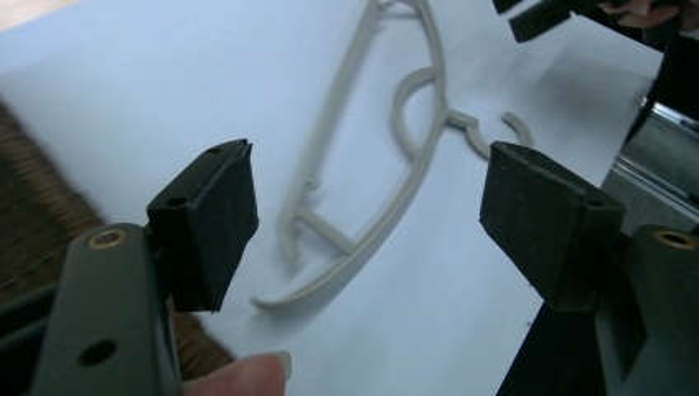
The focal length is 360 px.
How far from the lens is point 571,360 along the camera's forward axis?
0.234 metres

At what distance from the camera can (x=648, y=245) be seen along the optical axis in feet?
0.227

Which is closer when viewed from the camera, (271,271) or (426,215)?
(271,271)

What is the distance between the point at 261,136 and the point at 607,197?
0.867ft

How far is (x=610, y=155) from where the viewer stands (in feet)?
1.093

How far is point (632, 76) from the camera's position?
403 mm

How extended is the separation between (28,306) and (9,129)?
291 millimetres

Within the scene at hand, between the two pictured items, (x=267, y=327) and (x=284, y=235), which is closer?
(x=267, y=327)

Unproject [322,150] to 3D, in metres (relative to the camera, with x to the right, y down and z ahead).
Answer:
(-0.023, -0.040, 0.301)

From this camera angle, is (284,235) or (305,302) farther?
(284,235)

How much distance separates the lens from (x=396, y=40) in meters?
0.391

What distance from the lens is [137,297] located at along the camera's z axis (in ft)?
0.196

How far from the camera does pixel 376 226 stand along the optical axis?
269 mm

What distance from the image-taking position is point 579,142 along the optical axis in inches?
13.33

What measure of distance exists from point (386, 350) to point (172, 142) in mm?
226

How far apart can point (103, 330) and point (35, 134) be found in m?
0.310

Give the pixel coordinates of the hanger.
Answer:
(371,165)

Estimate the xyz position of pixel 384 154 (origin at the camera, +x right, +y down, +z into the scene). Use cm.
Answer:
(3.0, -3.8, 30.8)
